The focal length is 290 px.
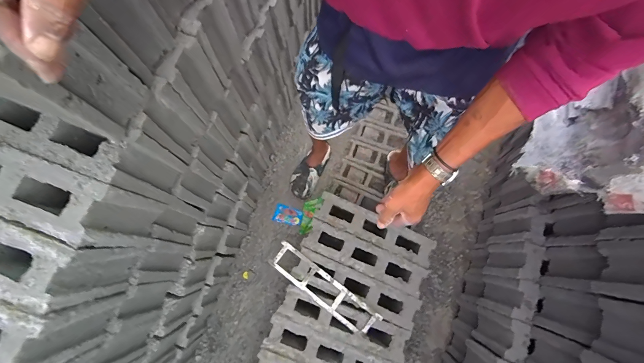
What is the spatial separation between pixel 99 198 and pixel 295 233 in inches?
33.45

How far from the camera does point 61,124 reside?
1.549 ft

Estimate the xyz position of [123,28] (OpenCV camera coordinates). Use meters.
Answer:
(-0.278, -0.214, 0.408)

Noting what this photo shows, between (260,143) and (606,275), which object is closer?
(606,275)

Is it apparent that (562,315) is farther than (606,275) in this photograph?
Yes

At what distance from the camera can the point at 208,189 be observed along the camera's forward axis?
813 millimetres

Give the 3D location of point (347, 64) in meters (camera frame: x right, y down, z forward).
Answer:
(0.048, -0.223, 0.557)

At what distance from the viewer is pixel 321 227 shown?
3.193 feet

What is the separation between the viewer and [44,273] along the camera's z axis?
1.348 feet

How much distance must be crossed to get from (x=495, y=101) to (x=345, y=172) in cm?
86.9

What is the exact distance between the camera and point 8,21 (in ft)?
0.618

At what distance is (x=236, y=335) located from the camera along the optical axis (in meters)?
1.153

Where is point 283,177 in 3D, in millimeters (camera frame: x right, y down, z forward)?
(-173, -20, 1301)

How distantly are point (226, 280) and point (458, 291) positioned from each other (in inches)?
36.49

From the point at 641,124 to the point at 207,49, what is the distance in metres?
0.745

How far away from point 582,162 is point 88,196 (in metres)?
0.881

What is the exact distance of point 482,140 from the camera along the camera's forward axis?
1.295 ft

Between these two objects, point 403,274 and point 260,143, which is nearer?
point 403,274

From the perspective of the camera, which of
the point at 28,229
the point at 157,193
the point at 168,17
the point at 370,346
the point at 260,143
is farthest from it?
the point at 260,143

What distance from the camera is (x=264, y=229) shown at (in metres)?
1.241

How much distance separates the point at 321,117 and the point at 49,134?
0.529 m

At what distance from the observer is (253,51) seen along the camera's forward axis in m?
0.763

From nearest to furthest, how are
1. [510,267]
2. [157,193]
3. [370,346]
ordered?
1. [157,193]
2. [510,267]
3. [370,346]
